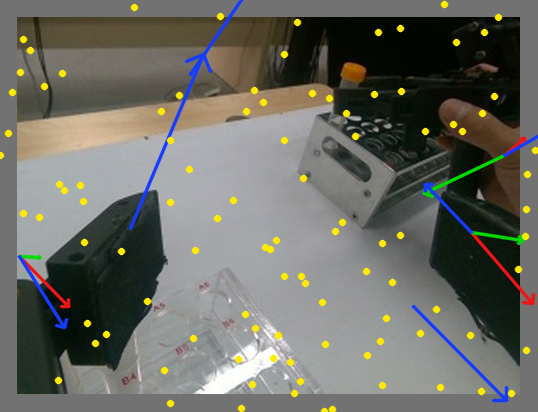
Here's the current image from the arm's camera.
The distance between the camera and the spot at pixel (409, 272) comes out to 31.5 cm.
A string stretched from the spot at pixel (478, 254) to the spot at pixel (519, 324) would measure 1.7 cm.
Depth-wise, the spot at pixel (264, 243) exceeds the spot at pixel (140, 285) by 21.9 cm.
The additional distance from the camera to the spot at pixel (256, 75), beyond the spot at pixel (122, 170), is 153.9 cm.
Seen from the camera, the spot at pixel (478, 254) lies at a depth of 8.4 cm.
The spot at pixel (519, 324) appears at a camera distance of 7.3 cm.
